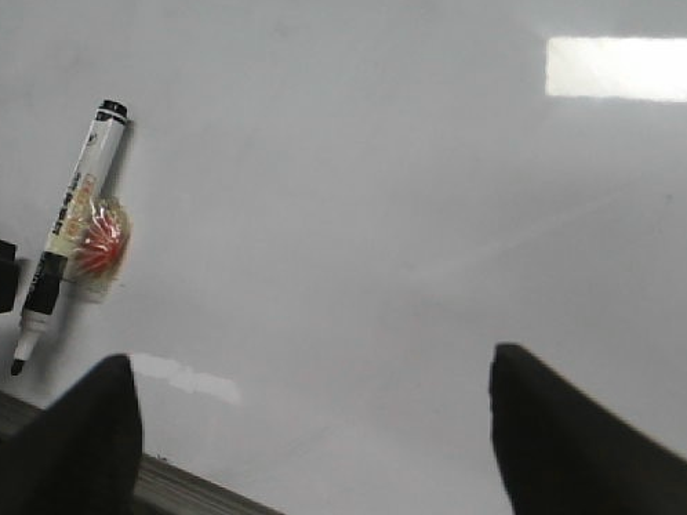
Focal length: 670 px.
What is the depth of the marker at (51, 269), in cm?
33.3
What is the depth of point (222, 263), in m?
0.316
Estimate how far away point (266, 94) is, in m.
0.332
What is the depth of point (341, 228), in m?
0.300
